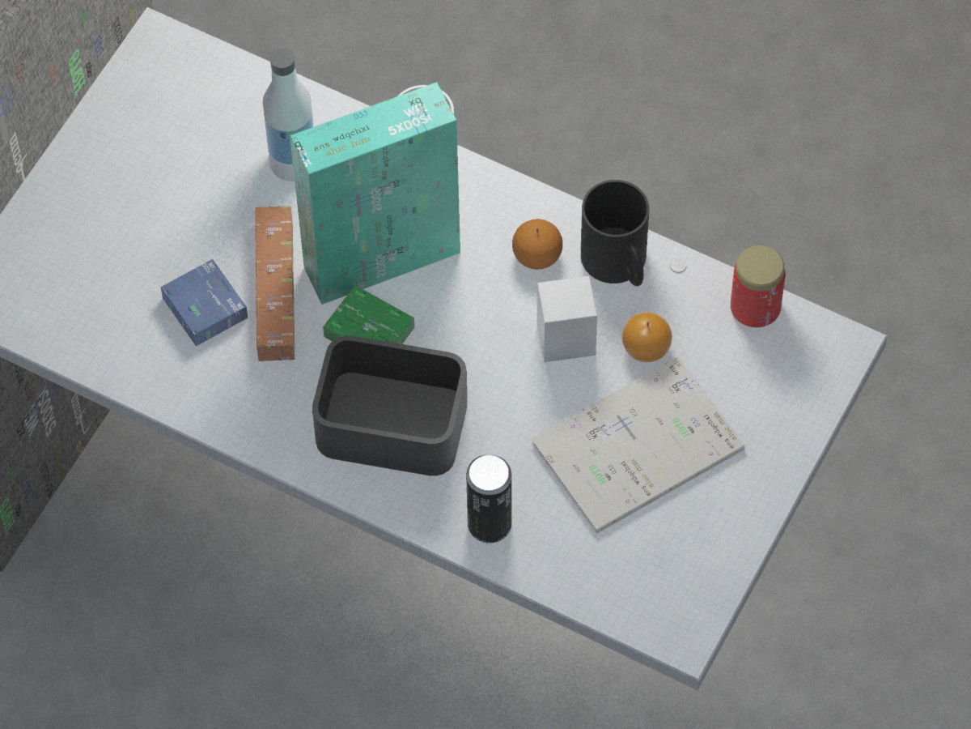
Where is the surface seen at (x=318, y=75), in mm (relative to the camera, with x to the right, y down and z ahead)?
(-258, -446, 5211)

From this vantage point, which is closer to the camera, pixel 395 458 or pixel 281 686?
pixel 395 458

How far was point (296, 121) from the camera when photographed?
163.68 inches

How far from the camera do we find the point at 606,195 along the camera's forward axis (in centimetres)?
416.3

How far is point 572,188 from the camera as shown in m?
5.106

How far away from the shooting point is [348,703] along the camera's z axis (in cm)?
469.2

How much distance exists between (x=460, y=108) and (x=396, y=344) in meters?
1.181

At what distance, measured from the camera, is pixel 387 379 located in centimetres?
412.7

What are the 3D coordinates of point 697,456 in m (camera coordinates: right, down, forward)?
(0.256, 0.111, 4.063)

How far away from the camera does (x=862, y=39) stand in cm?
523.6

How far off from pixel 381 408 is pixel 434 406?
0.065m

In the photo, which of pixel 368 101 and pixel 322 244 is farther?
pixel 368 101

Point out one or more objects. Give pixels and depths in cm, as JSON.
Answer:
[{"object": "can", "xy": [489, 498], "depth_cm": 391.4}]

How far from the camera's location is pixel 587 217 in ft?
13.686

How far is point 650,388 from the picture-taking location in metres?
4.109

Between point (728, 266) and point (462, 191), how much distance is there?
1.152ft

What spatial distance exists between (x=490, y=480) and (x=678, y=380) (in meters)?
0.329

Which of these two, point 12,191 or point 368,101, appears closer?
point 12,191
